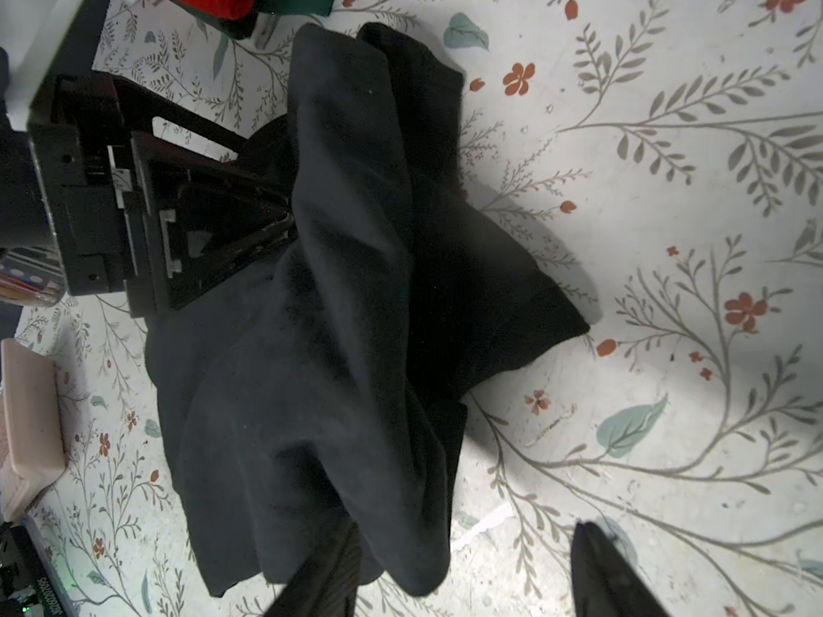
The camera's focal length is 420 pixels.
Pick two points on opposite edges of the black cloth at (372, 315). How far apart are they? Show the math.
Real size ≈ 24.4 cm
Endpoints: (239, 580), (456, 152)
Apparent size = sqrt((456 - 239)^2 + (580 - 152)^2) = 480 px
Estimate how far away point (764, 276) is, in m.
0.152
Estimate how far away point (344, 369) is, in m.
0.144
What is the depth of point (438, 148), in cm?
22.3
